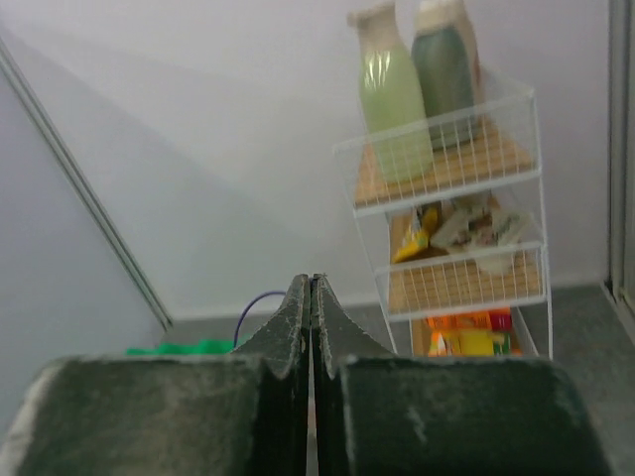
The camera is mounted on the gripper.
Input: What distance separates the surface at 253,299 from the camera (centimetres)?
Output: 109.2 centimetres
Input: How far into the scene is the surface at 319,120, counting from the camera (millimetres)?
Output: 796 millimetres
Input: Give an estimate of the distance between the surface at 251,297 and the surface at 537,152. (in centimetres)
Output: 86.0 centimetres
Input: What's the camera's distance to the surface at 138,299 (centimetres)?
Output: 116.4 centimetres
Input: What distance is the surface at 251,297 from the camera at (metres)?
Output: 1.093 metres
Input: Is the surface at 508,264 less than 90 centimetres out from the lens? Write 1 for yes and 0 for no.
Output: 1
